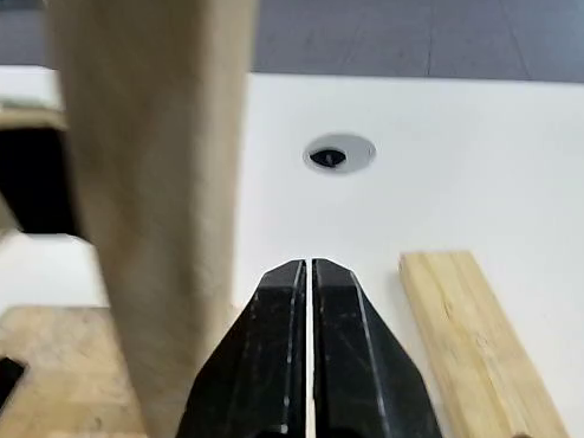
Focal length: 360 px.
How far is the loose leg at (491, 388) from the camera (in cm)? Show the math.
Physical size: about 4.2 cm
Edge pixels: (444, 412), (534, 367)
Size in pixels = sqrt((534 - 444)^2 + (412 - 367)^2) = 101 px
Depth = focal length * physical size / size in pixels = 360 * 4.2 / 101 = 15.0 cm
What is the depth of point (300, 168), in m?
0.283
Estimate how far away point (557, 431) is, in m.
0.134
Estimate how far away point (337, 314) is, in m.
0.072
